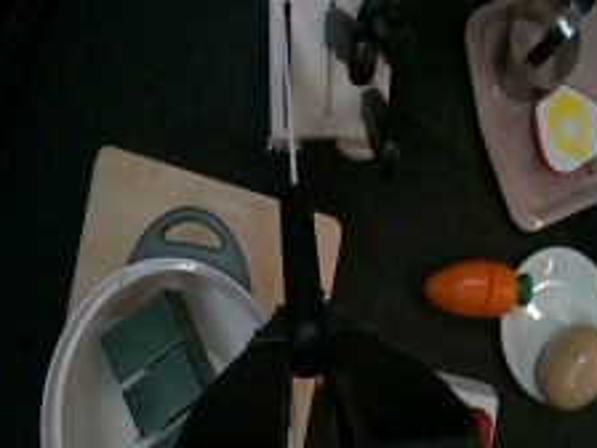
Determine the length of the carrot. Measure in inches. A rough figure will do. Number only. 3
